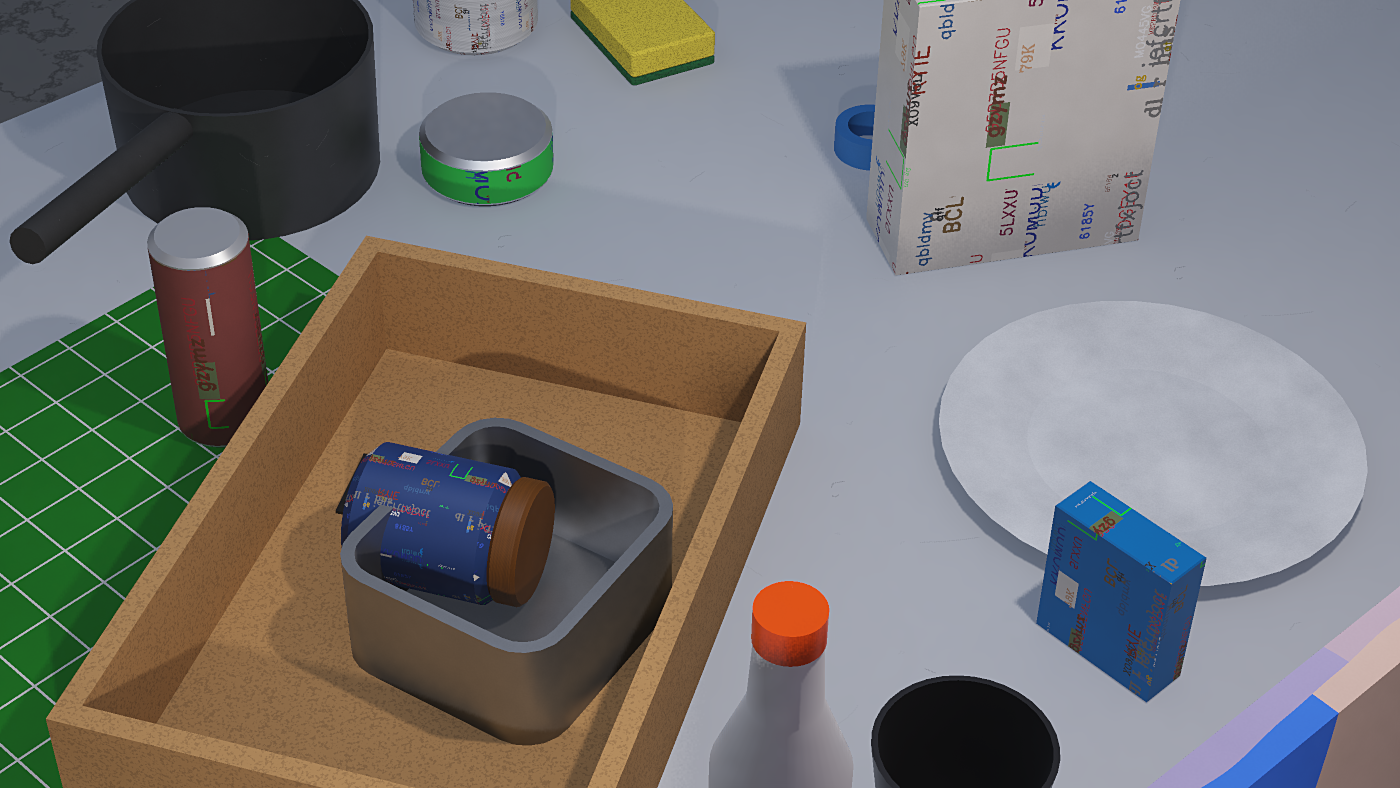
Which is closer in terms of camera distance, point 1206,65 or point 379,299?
point 379,299

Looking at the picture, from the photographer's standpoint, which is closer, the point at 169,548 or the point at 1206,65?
the point at 169,548

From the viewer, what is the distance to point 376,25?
5.424 feet

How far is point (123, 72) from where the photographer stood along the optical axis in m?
1.501

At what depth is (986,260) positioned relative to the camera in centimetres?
145.9

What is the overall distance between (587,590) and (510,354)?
0.184 meters

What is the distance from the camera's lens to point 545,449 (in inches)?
48.32

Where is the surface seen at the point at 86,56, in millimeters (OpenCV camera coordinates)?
(-762, -419, 2925)

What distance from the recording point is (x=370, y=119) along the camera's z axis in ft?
4.864

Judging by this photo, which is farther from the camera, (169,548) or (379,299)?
(379,299)

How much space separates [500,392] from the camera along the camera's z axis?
53.38 inches

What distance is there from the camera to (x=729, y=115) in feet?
5.175

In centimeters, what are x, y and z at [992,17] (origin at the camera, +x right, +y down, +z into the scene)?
(16.6, -21.4, 134.0)

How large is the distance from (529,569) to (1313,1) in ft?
2.671

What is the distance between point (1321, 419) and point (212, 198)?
26.50 inches

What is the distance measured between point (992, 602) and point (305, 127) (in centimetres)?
51.1

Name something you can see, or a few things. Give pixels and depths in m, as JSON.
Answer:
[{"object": "can", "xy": [208, 320], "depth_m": 1.256}, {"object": "pot", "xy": [228, 153], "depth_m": 1.418}]

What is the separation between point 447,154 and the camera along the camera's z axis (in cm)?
147.8
